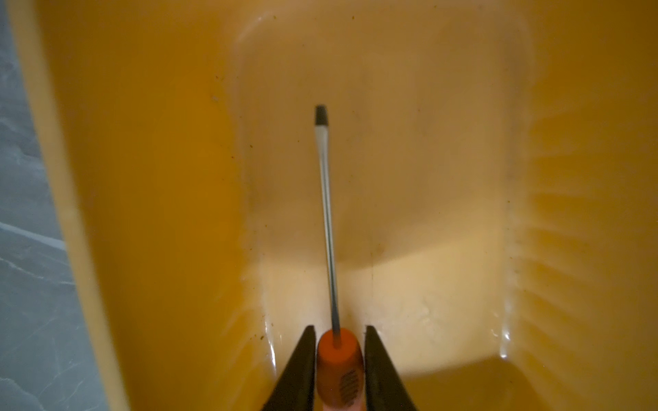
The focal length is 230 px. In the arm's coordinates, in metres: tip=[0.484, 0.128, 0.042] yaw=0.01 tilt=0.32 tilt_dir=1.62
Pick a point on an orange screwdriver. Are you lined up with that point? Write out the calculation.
Orange screwdriver: at (339, 369)
Spot straight below the gripper: (333, 337)
Offset right in the picture ≈ 0.002 m
Offset up in the picture ≈ 0.002 m
Picture right, in the arm's axes = (cos(yaw), sin(yaw)) = (cos(0.01), sin(0.01)) = (1.000, 0.010)
Picture up, in the arm's axes = (-sin(yaw), cos(yaw)) = (-0.010, 1.000)
Move = offset right · picture right + offset up · picture up = 0.002 · (1.000, 0.010) + 0.002 · (-0.010, 1.000) = (0.002, 0.002) m
Target = tip + move = (0.484, 0.128) + (0.002, 0.002) = (0.486, 0.130) m
Length of the move = √(0.002² + 0.002²) = 0.003 m
Lined up (within 0.02 m)? 0.003 < 0.02, so yes
